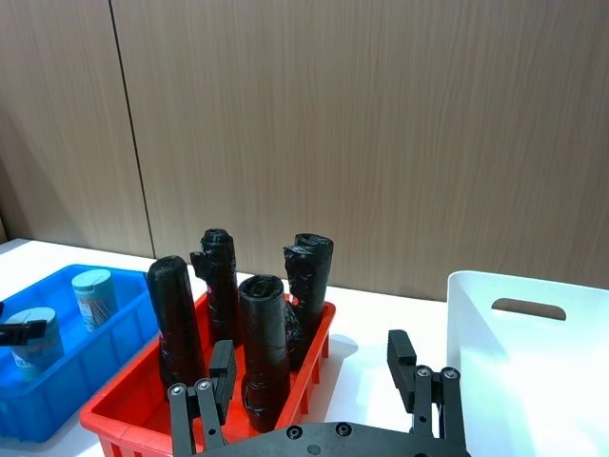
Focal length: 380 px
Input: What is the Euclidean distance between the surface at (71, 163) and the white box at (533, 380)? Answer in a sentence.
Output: It comes to 849 millimeters.
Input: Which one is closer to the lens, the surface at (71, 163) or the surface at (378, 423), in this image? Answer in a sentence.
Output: It looks like the surface at (378, 423) is nearer.
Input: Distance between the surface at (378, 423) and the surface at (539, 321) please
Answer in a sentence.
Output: I get 228 millimeters.
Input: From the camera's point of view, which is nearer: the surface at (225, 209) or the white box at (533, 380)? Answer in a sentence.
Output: The white box at (533, 380) is the nearer one.
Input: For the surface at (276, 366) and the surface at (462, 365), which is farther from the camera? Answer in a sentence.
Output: The more distant is the surface at (462, 365).
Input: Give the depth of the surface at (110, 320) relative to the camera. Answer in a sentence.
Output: It's 446 millimeters away.
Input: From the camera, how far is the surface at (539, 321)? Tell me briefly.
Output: Approximately 443 millimeters.
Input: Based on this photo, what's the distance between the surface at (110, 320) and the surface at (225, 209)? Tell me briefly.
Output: Approximately 281 millimeters.
